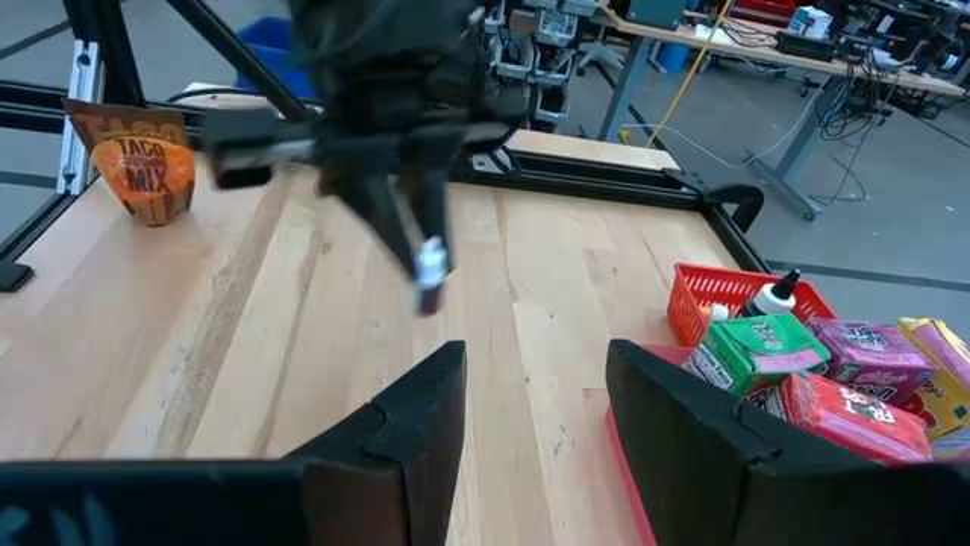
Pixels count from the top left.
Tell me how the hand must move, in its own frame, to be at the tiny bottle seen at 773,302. 21.7 centimetres right / 10.2 centimetres down / 26.3 centimetres forward
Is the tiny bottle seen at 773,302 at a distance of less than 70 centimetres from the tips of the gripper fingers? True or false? true
